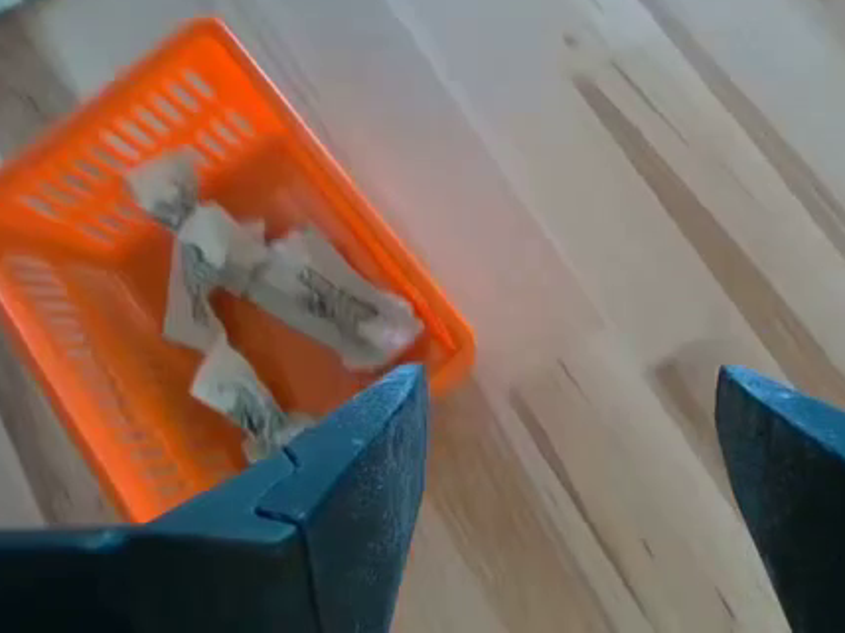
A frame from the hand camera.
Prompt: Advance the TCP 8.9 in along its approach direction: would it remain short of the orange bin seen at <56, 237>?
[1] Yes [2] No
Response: 2

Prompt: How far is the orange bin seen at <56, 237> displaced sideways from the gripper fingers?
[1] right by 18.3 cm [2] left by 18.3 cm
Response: 2

